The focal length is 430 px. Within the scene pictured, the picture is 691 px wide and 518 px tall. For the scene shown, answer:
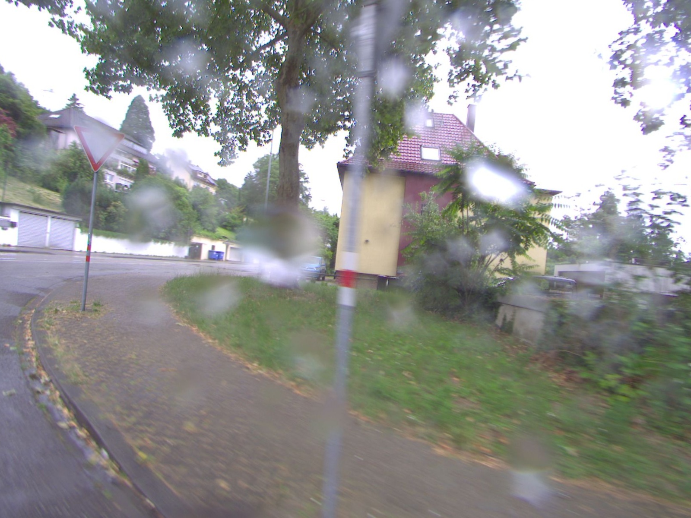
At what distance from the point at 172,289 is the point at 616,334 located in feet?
32.4

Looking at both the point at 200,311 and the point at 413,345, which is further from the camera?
the point at 200,311

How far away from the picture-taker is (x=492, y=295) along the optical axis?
10.8 meters

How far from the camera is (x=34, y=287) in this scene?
33.1 feet

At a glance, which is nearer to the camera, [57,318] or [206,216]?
[57,318]

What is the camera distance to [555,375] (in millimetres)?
6058

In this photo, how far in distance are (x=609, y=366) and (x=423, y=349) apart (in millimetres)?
2583

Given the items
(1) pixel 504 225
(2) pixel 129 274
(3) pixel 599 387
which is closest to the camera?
(3) pixel 599 387

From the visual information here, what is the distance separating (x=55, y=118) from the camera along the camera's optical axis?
23.8 ft

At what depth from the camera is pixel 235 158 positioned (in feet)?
54.7

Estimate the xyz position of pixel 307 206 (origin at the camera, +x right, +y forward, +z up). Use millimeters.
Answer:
(-3857, 43290, 5039)

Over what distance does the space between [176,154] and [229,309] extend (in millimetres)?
3115

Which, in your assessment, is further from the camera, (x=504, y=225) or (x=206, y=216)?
(x=206, y=216)

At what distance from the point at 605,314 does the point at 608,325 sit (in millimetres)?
213

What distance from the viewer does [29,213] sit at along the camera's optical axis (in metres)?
27.7

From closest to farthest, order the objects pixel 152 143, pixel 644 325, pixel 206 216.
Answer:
pixel 644 325
pixel 152 143
pixel 206 216

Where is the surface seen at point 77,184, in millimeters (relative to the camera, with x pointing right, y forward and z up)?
(-20448, 32671, 5427)

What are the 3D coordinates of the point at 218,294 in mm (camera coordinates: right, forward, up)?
(-3126, 10475, -841)

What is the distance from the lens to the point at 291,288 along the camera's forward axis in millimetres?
11525

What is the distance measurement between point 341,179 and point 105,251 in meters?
21.1

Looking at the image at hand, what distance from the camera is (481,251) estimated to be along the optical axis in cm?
1346

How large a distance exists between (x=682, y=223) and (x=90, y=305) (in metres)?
9.63

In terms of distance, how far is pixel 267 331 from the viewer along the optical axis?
6990 millimetres
